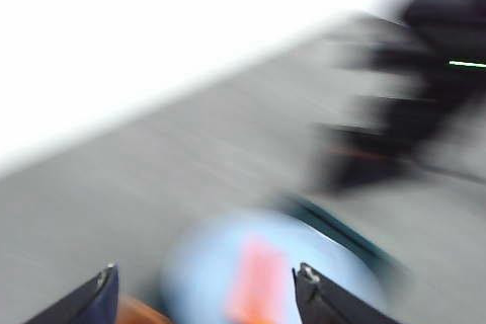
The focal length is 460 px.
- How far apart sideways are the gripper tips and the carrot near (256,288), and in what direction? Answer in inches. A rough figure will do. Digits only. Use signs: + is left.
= -2
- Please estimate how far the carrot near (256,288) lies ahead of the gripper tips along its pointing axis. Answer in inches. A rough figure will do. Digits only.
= 13
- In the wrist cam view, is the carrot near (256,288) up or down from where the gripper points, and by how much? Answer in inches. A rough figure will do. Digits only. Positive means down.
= 8
